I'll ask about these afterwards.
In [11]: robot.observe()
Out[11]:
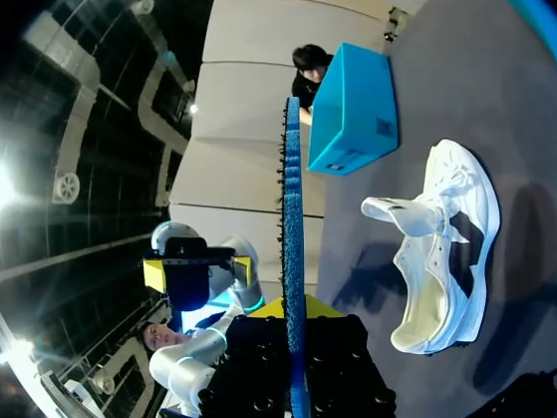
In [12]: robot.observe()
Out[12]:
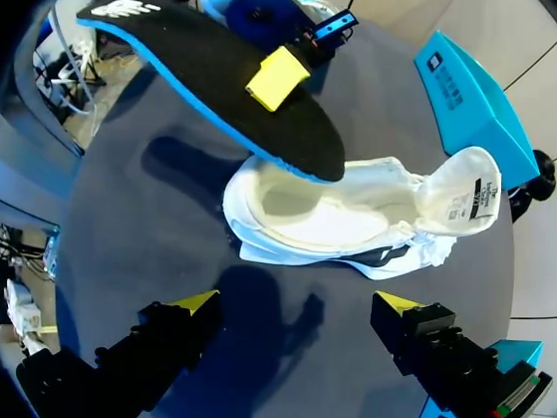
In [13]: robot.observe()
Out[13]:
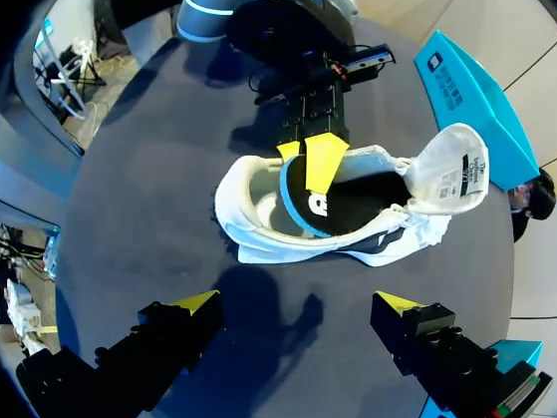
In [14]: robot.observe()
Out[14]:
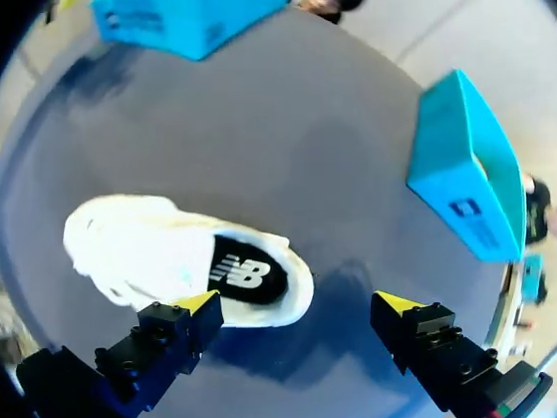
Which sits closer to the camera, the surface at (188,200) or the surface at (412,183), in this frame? the surface at (188,200)
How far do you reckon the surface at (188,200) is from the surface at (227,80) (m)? 0.19m
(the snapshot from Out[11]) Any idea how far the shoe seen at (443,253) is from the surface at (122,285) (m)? 5.65m
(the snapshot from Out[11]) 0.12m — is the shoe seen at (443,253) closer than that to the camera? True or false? false
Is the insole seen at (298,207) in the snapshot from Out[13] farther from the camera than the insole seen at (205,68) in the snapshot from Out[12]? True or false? true
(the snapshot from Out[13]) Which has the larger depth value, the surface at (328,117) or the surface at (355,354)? the surface at (355,354)
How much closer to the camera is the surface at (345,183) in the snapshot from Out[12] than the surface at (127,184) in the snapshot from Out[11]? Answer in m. 3.72m
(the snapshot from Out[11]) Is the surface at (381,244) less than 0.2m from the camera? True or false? false
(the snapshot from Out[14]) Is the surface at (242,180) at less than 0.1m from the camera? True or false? false
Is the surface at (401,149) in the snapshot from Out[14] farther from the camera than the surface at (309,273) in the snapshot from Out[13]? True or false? true
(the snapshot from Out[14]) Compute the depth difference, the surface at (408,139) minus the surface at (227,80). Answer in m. 0.06m
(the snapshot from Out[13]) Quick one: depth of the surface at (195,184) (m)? 0.24m
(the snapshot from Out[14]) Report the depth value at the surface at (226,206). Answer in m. 0.25m
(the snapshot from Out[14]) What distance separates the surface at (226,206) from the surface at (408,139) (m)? 0.35m
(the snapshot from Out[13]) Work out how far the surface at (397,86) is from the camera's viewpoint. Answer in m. 0.34m
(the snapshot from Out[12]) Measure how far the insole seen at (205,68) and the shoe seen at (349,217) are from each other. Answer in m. 0.19m
